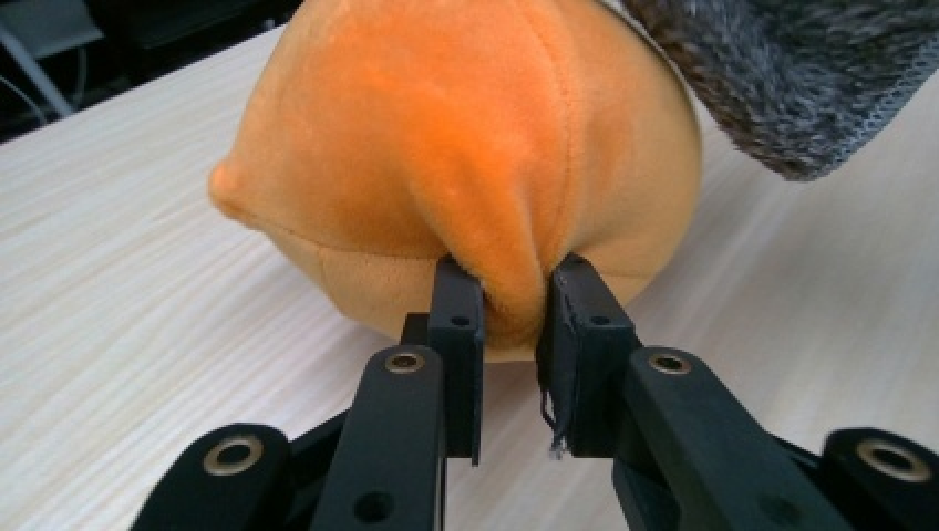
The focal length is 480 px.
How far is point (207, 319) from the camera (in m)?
0.20
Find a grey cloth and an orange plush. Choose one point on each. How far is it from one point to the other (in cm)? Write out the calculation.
Grey cloth: pixel (802, 71), depth: about 11.8 cm
Orange plush: pixel (470, 129), depth: about 8.3 cm
Offset in the image plane: about 8.6 cm
Depth offset = 11.8 - 8.3 = 3.5 cm
Total distance = sqrt(offset in the image plane^2 + depth offset^2) = sqrt(8.6^2 + 3.5^2) = 9.3 cm
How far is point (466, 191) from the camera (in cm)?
8.4
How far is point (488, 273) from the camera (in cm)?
9.0
